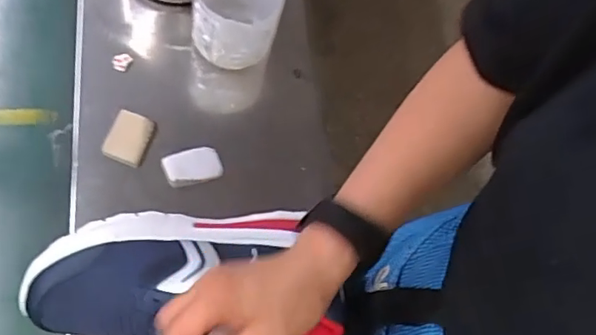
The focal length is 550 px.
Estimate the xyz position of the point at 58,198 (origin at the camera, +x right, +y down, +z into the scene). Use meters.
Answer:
(-0.256, 0.033, 0.562)

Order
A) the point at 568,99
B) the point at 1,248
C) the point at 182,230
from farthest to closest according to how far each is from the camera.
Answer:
the point at 1,248 → the point at 182,230 → the point at 568,99

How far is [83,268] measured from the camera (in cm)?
41.3

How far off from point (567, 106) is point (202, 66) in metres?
0.434

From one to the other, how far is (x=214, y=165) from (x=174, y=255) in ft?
0.537

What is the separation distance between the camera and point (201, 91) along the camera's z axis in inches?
25.76

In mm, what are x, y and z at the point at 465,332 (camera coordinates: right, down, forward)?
(104, 106, 355)

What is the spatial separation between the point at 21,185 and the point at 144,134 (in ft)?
0.466

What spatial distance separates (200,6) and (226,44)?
0.046m

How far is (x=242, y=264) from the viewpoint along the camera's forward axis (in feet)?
1.140

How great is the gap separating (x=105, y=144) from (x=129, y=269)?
0.603 feet

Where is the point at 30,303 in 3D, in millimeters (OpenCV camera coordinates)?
(-218, 110, 415)

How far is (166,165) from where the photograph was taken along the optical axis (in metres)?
0.564

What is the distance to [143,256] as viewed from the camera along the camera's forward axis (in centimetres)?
42.6

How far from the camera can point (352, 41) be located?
1607mm

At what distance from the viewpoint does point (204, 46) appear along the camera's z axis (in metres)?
0.612

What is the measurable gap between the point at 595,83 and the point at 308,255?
0.173 metres

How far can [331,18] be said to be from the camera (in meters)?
1.607

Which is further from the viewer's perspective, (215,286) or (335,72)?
(335,72)

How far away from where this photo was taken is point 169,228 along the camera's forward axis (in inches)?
17.63

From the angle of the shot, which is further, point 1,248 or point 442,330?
point 1,248

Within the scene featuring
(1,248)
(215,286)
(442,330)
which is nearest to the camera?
(215,286)

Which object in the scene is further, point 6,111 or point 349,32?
point 349,32
